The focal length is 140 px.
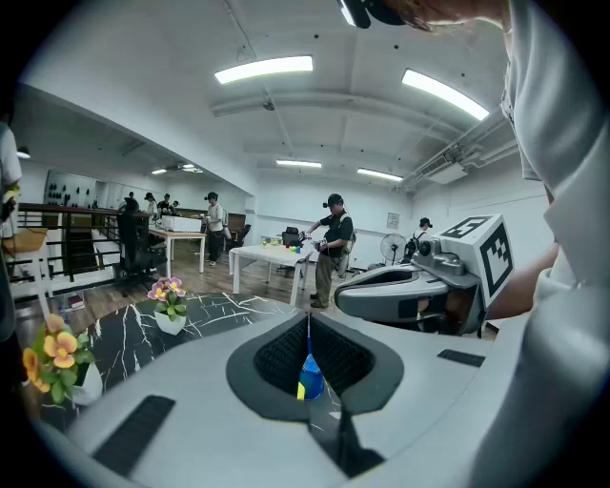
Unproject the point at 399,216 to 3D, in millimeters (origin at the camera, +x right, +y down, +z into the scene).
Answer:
(3103, -864, 4284)

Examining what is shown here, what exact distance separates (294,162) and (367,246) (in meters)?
3.296

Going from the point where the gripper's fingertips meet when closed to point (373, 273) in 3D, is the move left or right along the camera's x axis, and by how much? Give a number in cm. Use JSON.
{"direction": "right", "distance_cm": 8.0}

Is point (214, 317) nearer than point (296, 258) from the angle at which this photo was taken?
Yes

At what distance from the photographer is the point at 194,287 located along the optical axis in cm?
177.5

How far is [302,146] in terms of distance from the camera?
339.2cm

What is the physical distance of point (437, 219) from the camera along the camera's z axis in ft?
9.826

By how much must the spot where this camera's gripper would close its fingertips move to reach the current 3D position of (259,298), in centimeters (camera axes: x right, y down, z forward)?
(-21.7, 19.8, 49.5)

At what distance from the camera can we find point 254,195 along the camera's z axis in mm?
4593

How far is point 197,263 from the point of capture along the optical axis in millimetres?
2712

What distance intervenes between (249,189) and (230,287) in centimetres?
333.7

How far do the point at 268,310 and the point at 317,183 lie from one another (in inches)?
178.42

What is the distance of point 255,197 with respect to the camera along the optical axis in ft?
15.182

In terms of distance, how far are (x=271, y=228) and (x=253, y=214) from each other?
0.802 m

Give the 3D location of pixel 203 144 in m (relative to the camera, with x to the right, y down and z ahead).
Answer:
(-2.082, -1.992, 2.211)

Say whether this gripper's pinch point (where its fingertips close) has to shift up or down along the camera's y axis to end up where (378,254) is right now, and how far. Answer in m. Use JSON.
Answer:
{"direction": "down", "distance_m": 0.312}

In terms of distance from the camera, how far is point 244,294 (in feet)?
1.991

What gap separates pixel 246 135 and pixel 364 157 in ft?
10.257

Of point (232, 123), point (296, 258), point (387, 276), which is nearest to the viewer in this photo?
point (387, 276)

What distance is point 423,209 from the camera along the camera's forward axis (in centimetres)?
363.1

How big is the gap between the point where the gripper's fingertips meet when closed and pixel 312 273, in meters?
3.669

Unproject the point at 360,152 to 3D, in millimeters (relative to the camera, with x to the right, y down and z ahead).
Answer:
(1428, -2372, 3319)

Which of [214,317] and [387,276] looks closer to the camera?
[387,276]

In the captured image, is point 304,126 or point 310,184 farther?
point 310,184

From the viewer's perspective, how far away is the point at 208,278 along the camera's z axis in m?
2.166

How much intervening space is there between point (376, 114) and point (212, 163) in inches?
133.73

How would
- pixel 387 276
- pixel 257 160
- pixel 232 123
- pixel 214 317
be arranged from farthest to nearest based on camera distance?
pixel 257 160 → pixel 232 123 → pixel 214 317 → pixel 387 276
